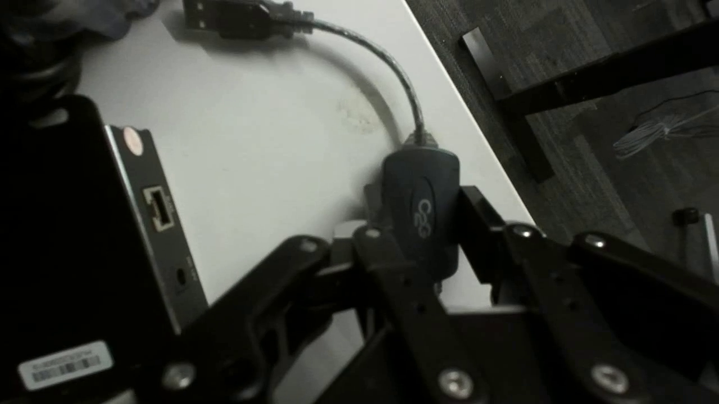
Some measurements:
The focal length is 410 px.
(1) please estimate depth for the floor at [601, 191]
A. 76 cm B. 205 cm C. 125 cm D. 46 cm
Solution: C. 125 cm
(2) Find the real distance, not the image one, between the adapter at [421, 168] and the floor at [601, 191].
A. 284 cm B. 616 cm C. 131 cm
Solution: C. 131 cm
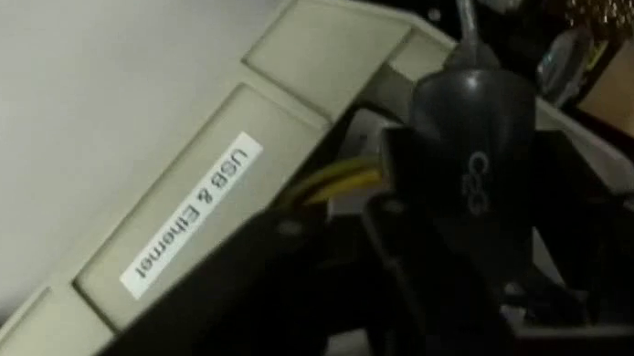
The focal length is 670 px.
(3) please estimate depth for the surface at [72, 355]
A. 18 cm B. 83 cm C. 29 cm D. 49 cm
Solution: A. 18 cm
(4) Find the real distance, not the image one, between the surface at [527, 124] and the surface at [628, 219].
A. 7 cm B. 4 cm
Solution: B. 4 cm
